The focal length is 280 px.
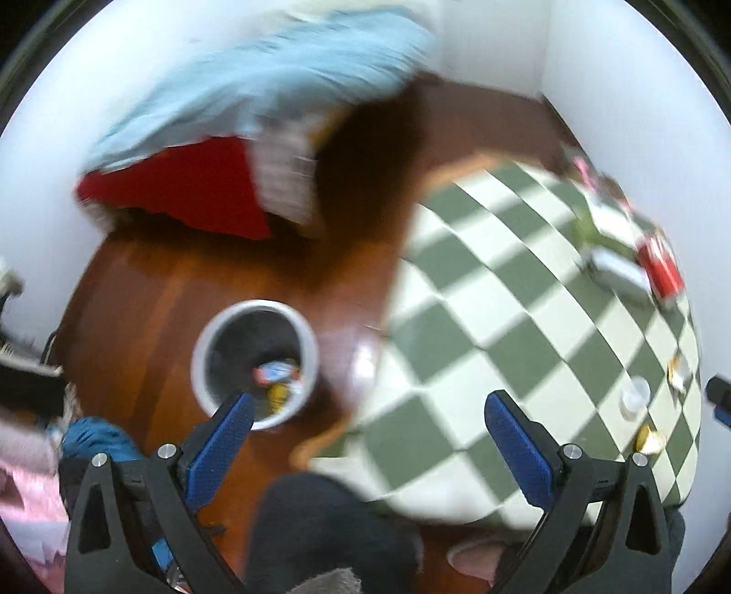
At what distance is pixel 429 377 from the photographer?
270 millimetres

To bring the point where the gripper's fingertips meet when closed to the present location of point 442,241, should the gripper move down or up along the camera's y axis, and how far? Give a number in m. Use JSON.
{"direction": "up", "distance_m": 0.123}

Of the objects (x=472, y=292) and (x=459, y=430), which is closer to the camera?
(x=459, y=430)

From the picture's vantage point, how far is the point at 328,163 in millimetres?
1160

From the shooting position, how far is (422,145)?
119.1 centimetres

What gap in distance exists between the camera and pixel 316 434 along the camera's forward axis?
25.61 inches

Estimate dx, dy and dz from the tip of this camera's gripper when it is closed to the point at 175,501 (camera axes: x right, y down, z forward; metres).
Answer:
(-0.047, 0.013, -0.087)

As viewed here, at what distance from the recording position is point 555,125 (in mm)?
1406

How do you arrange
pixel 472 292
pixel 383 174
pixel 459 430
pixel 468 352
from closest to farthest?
pixel 459 430 → pixel 468 352 → pixel 472 292 → pixel 383 174

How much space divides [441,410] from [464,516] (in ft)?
0.373

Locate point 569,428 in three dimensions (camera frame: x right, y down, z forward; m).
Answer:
(0.218, 0.129, 0.224)

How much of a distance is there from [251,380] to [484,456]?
54.8cm

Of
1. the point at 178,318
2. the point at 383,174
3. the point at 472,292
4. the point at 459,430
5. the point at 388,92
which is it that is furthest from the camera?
the point at 383,174

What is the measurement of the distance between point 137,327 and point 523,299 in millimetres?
1258

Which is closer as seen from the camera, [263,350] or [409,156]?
[263,350]

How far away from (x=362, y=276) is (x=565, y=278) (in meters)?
0.620

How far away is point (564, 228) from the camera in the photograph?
350 mm

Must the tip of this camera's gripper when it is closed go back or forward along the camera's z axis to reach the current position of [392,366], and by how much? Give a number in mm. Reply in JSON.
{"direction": "forward", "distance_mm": 149}

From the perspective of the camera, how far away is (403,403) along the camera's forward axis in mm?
260

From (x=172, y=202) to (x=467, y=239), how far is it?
104.5cm

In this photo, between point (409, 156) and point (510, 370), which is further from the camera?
point (409, 156)

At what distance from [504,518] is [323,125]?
2.805 feet

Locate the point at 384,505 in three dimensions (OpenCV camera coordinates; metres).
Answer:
(0.015, 0.183, 0.215)

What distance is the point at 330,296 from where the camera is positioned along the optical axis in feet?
2.728

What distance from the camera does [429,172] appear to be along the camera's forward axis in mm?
1081

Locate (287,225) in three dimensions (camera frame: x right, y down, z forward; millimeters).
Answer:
(-299, -311, 966)

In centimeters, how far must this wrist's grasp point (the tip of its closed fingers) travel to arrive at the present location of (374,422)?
14.5
